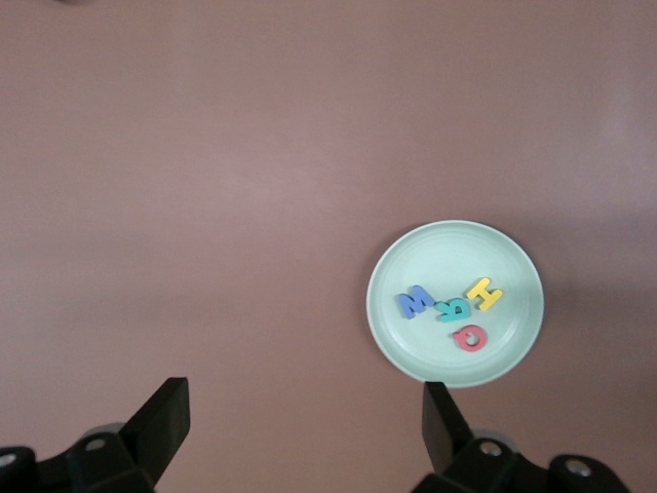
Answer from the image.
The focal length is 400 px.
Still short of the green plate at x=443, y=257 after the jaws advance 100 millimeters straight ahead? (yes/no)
Yes

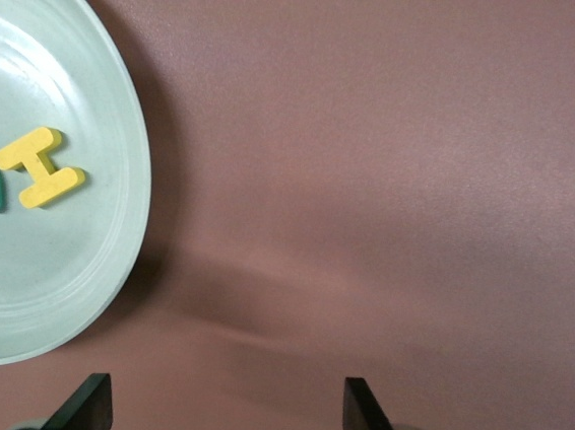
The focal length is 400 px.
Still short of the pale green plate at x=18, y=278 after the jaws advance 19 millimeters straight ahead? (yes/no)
Yes

